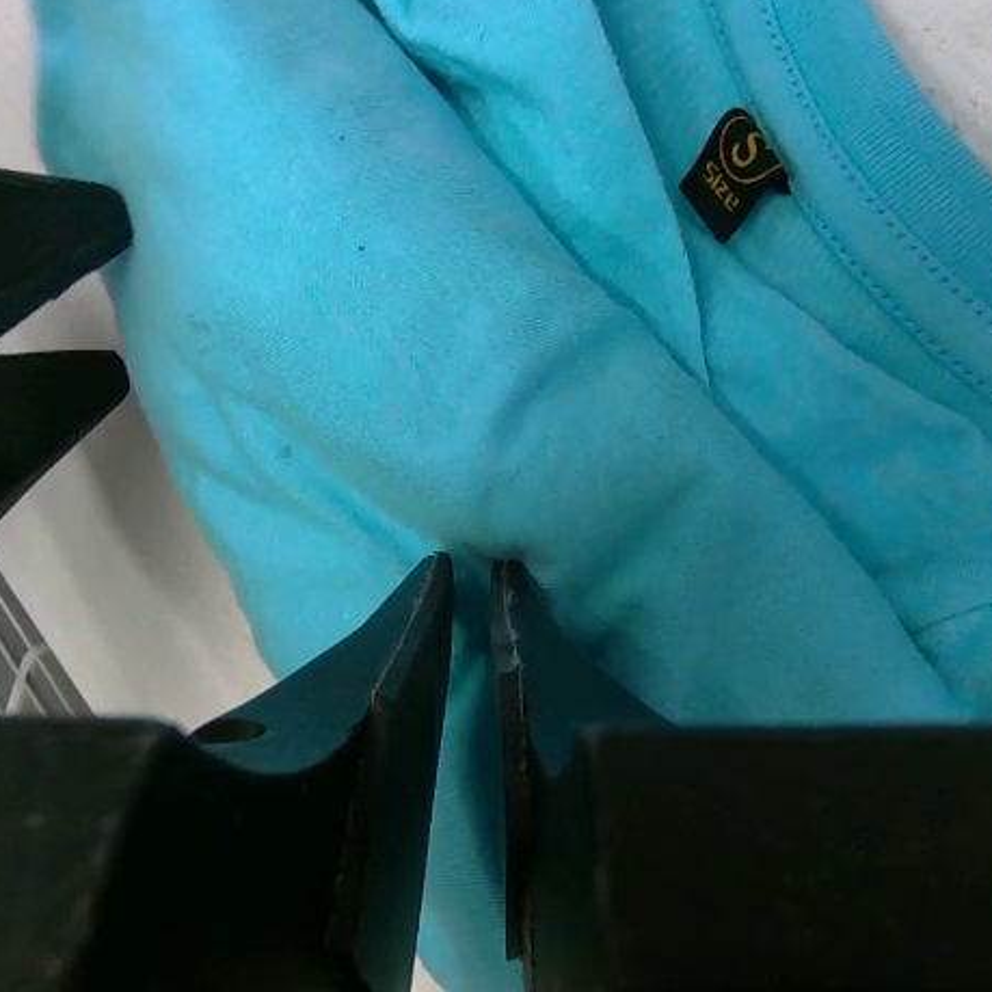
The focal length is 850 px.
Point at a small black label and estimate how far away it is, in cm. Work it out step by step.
Position in the image: (738, 169)
Edges: (704, 144), (756, 202)
Size in the image = √((756 − 704)² + (202 − 144)²) = 78 px
True size ≈ 1.3 cm
Distance = focal length × true size ÷ size in the image = 850 × 1.3 ÷ 78 = 14.2 cm
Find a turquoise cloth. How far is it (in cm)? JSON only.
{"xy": [848, 463], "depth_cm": 13.6}
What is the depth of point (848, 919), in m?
0.029
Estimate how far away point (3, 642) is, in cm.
33.6
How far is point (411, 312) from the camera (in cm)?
14.0
